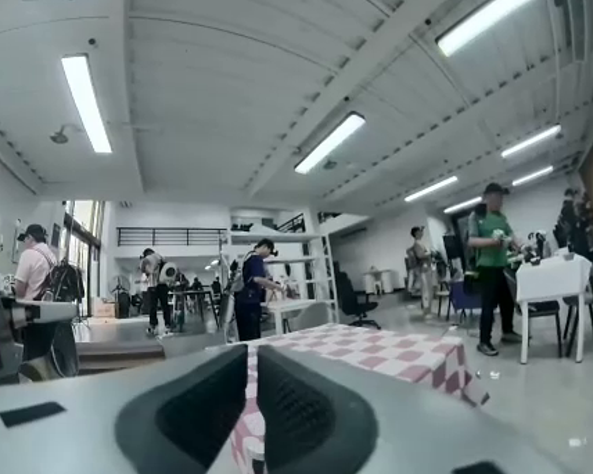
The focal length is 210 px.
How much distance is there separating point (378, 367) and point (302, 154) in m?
3.198

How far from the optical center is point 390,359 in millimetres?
557

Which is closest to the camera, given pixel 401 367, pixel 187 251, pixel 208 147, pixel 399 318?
pixel 401 367

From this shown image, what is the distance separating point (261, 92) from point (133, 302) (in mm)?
7439

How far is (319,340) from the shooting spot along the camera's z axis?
0.856 metres

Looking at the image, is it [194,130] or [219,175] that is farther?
[219,175]

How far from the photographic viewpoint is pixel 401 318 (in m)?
4.075

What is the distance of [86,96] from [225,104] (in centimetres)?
136.8

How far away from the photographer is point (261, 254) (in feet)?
8.563

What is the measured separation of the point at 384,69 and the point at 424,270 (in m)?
3.476

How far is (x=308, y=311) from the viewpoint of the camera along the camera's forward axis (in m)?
2.043

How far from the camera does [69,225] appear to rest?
352.4 cm

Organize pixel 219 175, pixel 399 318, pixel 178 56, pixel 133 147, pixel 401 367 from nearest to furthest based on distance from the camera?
pixel 401 367 < pixel 178 56 < pixel 133 147 < pixel 219 175 < pixel 399 318

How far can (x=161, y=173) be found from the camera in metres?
2.892

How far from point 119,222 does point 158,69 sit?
603.0 cm

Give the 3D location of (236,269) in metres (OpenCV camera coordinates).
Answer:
(-0.706, 0.389, 2.368)

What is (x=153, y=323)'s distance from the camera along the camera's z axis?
3120mm

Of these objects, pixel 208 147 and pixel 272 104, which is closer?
pixel 272 104

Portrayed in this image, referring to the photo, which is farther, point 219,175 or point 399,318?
point 399,318

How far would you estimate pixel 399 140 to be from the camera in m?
3.174

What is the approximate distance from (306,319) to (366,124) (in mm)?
2625

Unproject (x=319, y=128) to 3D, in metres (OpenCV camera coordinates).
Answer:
(0.342, -1.462, 2.674)

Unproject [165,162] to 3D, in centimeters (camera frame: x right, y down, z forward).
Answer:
(-193.9, -115.6, 266.1)
